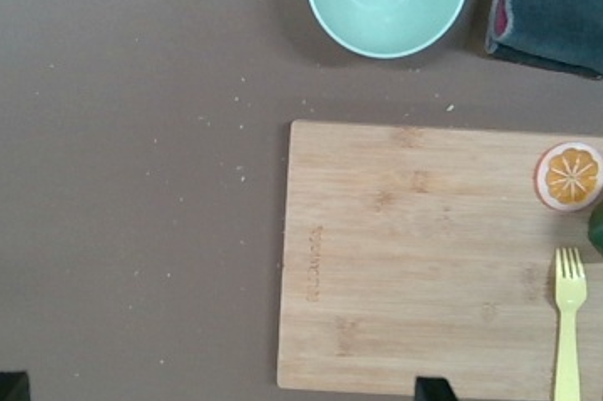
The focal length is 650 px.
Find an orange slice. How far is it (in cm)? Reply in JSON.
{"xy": [571, 173], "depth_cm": 53.1}
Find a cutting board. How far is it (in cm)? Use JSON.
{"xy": [422, 235], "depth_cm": 54.7}
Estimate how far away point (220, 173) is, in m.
0.56
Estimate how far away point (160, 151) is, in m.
0.55
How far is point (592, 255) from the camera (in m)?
0.55
